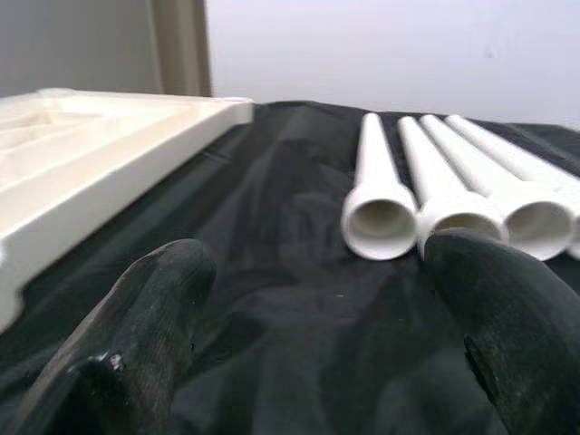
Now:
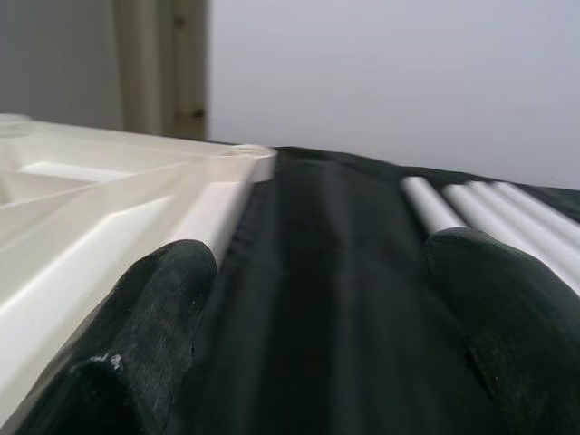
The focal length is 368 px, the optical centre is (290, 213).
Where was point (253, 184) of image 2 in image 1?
[234, 124]
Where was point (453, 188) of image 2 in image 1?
[405, 121]
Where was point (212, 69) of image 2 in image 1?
[211, 43]
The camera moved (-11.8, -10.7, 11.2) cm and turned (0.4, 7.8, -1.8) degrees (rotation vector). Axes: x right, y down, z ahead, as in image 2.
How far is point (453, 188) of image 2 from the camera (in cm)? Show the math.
Same point in image 1: (405, 121)
Lens distortion: small
Corrected for the turn = (405, 121) rotated by (-0.4, -7.8, 1.8) degrees = (354, 129)
Shift in x = 354 - 453 = -99 px
Pixels from centre = 354 - 290 = 64 px
Depth = (focal length · move right - pixels from centre · move ahead) / shift = (368 · (-11.8) - 64 · 11.2) / (-99) = (-4342.4 - 716.8) / (-99) = -5059.2 / (-99) = 51.1 cm
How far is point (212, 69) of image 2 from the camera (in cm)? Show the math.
Same point in image 1: (211, 43)
Lens distortion: small
Corrected for the turn = (211, 43) rotated by (-0.4, -7.8, 1.8) degrees = (163, 36)
Shift in x = 163 - 212 = -49 px
Pixels from centre = 163 - 290 = -127 px
Depth = (focal length · move right - pixels from centre · move ahead) / shift = (368 · (-11.8) - (-127) · 11.2) / (-49) = (-4342.4 - (-1422.4)) / (-49) = -2920 / (-49) = 59.6 cm
